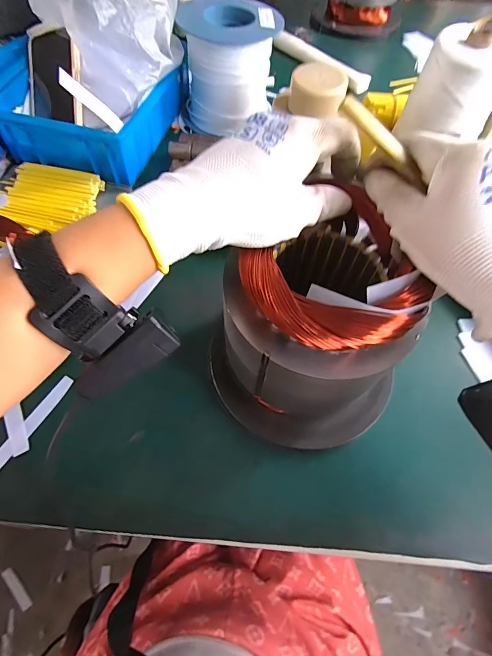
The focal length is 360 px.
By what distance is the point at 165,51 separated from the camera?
480 mm

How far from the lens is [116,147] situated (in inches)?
18.42

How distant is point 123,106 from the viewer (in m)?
0.50

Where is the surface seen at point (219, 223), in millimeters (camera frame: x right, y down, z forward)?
(-16, -62, 216)

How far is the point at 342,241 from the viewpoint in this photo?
30.1 centimetres

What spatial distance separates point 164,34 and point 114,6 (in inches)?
2.50

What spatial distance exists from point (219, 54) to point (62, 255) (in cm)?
51.2

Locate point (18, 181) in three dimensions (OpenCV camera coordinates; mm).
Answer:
(-313, -201, 499)

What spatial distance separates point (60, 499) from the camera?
33.9 cm

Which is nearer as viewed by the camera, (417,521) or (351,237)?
(351,237)

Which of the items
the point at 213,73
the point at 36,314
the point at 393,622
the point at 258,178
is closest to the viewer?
the point at 36,314

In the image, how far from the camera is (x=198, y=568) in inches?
17.76

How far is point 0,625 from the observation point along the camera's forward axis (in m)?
0.90

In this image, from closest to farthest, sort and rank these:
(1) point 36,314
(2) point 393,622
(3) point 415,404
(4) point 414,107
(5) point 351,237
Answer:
(1) point 36,314
(5) point 351,237
(3) point 415,404
(4) point 414,107
(2) point 393,622

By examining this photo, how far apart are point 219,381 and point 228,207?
0.21 meters

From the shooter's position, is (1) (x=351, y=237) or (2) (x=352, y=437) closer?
(1) (x=351, y=237)

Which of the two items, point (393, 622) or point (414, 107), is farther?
point (393, 622)

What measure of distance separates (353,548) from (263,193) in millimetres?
315

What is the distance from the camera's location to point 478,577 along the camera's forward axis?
972mm

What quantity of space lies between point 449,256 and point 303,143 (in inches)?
4.20

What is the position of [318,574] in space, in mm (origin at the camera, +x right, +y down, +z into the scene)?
(85, 289, 425)

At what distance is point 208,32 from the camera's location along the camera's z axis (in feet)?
1.70

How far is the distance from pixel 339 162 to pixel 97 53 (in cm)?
40.5
